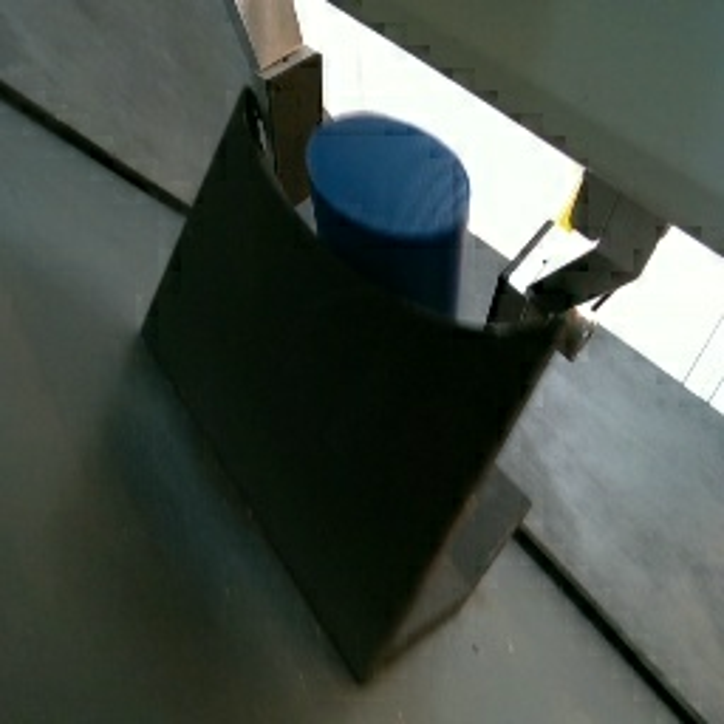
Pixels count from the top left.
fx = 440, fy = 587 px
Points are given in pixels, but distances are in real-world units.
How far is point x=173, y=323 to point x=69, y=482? 6.9 cm.
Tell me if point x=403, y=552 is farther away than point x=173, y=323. No.
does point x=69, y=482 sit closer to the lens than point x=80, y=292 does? Yes.
